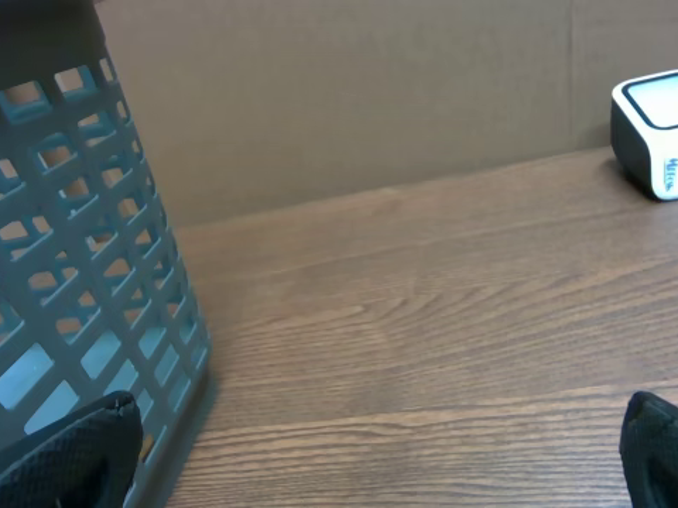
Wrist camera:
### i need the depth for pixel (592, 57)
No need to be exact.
20 inches.

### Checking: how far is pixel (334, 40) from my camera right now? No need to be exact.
22 inches.

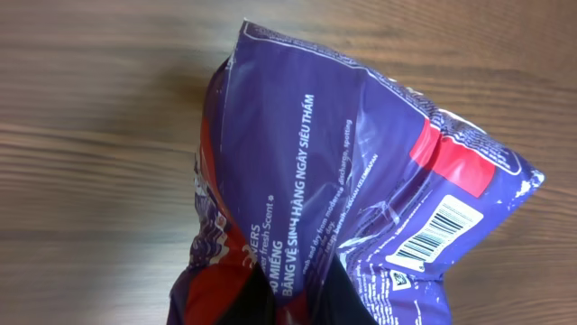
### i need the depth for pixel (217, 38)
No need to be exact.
9 inches.

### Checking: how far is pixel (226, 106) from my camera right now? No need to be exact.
3 inches.

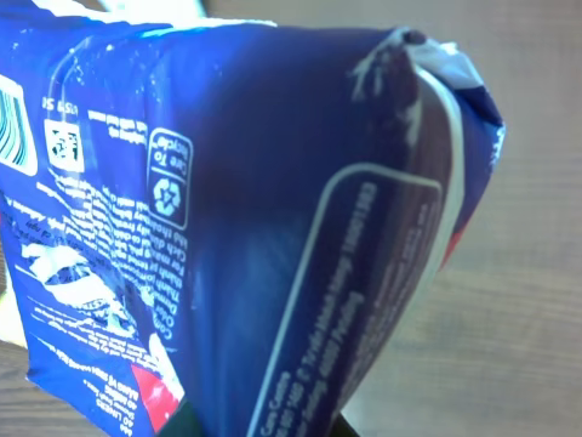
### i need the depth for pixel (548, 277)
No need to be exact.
14 inches.

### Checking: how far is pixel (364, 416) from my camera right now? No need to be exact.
15 inches.

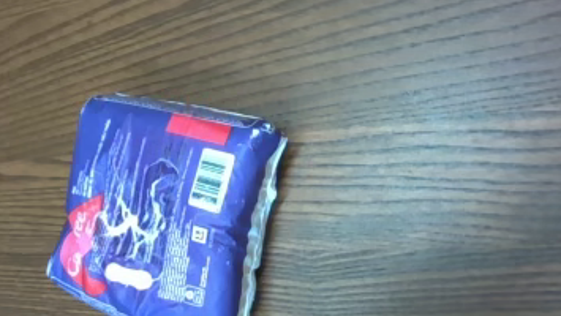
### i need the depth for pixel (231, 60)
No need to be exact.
14 inches.

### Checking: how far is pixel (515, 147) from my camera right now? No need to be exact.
12 inches.

